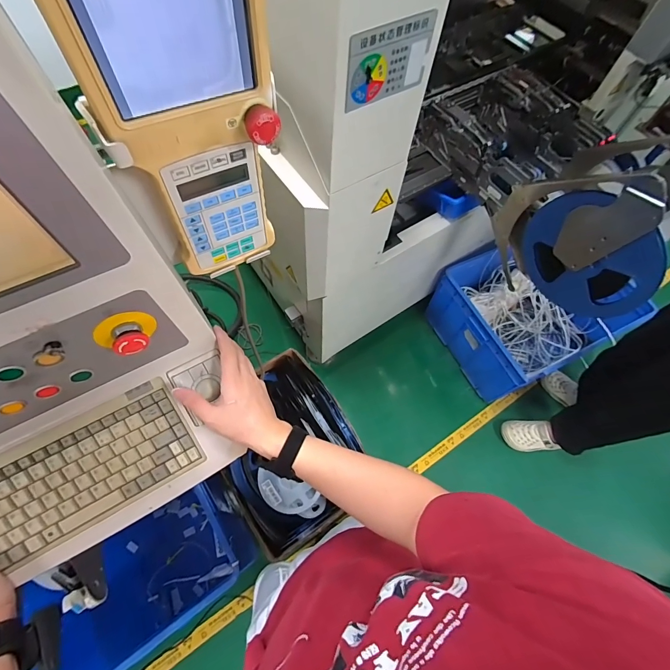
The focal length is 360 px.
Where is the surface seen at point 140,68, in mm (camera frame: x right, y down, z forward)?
(-132, -181, 242)

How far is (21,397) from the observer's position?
14.62 inches

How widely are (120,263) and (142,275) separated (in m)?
0.028

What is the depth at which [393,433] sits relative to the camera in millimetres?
1516

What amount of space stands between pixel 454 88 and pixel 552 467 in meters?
1.392

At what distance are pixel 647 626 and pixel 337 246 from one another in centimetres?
73.9

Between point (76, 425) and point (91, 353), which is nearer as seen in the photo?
point (91, 353)

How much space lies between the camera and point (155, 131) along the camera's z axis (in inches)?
10.62

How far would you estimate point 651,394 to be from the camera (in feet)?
4.014

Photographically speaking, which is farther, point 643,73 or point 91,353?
point 643,73

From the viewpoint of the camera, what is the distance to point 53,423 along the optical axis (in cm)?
42.6

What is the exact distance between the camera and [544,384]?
1.541m

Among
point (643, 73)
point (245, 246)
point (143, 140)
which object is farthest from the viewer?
point (643, 73)

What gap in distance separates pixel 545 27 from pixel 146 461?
178.5 cm

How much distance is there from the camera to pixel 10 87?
0.618 ft

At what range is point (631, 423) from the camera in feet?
4.444

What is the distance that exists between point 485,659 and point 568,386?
1.543 meters

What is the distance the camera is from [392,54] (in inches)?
20.12

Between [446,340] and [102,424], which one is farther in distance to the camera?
[446,340]

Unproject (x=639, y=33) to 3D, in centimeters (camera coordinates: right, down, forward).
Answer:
(81.7, -80.9, 94.8)

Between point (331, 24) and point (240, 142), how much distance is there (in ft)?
0.877

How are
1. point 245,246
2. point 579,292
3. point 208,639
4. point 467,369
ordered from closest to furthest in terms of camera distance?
1. point 245,246
2. point 579,292
3. point 208,639
4. point 467,369

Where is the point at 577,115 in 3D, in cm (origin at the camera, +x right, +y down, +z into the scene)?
(74.0, -66.9, 108.1)
